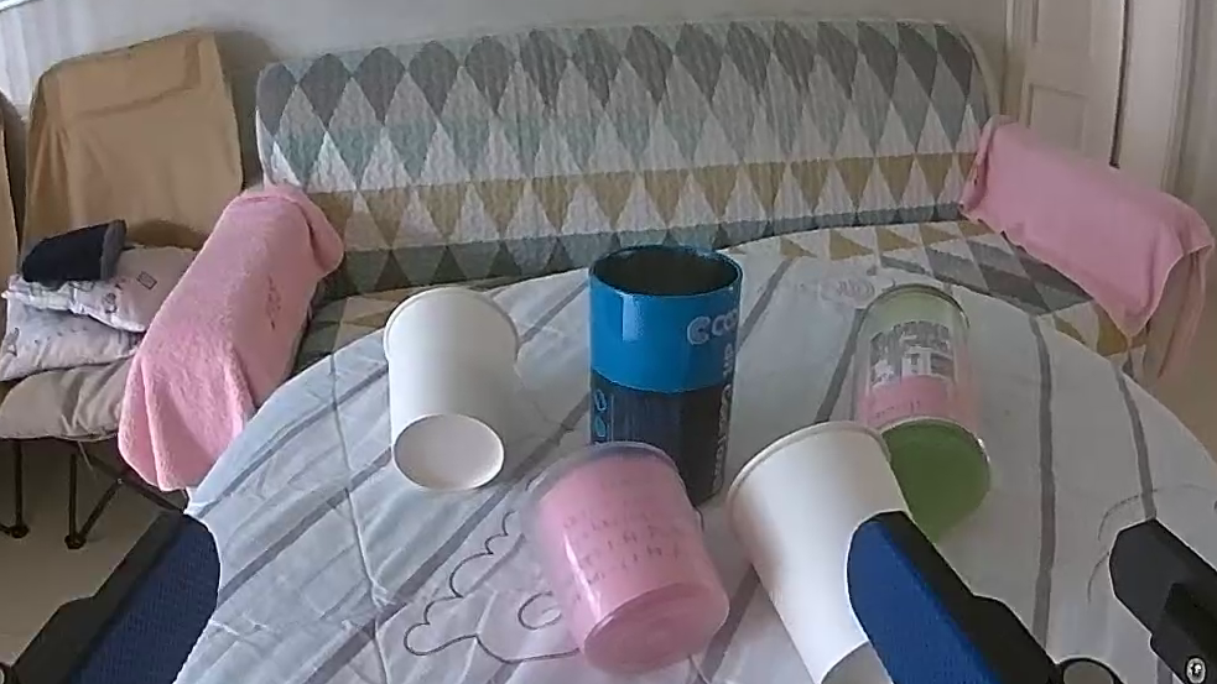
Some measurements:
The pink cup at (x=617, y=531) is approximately 57 millimetres in width.
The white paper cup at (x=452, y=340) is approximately 61 millimetres in width.
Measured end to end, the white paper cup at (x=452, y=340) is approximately 103 millimetres.
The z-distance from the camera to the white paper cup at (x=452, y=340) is 370 millimetres.
